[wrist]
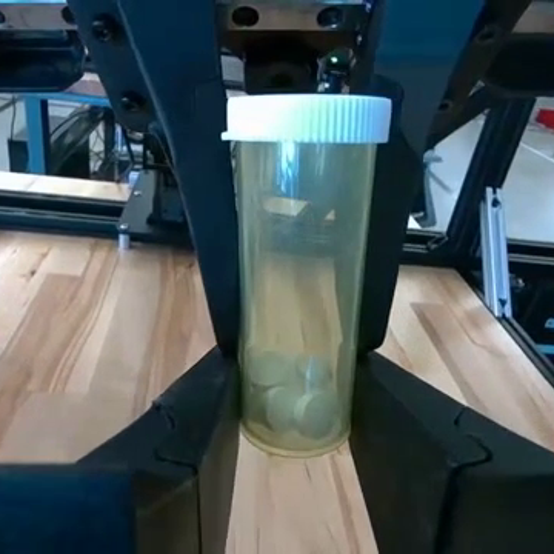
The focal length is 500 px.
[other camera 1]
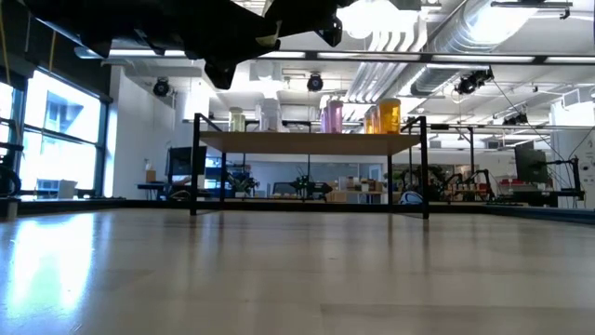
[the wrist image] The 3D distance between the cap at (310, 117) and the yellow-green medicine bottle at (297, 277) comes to 26 millimeters.
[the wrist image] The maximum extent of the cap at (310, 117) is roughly 26 millimeters.
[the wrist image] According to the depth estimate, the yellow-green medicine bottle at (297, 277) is 85 millimeters from the camera.
